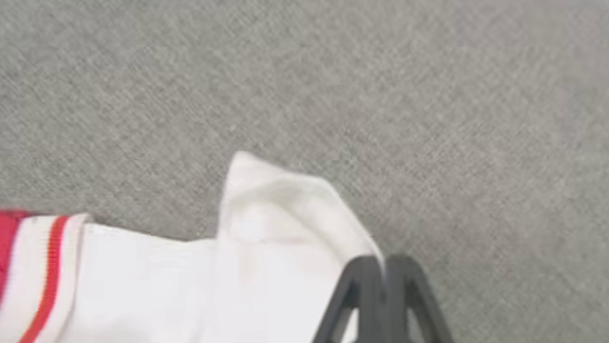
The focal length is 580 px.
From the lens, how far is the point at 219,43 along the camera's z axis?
19.9 centimetres

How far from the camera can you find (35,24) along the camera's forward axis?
19.7cm

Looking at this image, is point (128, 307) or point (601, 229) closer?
point (128, 307)

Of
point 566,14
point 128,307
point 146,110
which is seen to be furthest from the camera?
point 566,14

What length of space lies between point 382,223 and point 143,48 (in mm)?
94

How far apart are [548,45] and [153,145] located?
0.482 ft

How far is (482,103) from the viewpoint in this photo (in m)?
0.202

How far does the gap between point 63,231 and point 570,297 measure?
0.524ft

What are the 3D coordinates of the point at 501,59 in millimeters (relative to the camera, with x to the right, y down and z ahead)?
(72, -41, 210)

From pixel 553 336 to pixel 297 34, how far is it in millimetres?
132

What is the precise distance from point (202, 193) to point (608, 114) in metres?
0.150

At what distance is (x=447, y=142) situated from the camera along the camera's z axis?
19.5 cm

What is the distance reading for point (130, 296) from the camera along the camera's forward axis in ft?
0.544

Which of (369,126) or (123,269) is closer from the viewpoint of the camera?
(123,269)

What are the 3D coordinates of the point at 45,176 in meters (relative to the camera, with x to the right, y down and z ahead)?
(-0.076, 0.002, 0.182)

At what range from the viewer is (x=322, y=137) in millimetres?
191

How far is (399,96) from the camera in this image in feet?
0.653

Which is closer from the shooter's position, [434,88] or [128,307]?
[128,307]

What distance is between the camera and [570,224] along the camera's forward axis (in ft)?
0.622

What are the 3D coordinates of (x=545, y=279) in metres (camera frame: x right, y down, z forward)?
(0.081, 0.036, 0.182)

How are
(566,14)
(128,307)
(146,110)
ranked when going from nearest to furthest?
(128,307) → (146,110) → (566,14)

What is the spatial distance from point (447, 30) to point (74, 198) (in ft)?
0.450

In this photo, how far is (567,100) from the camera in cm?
20.7
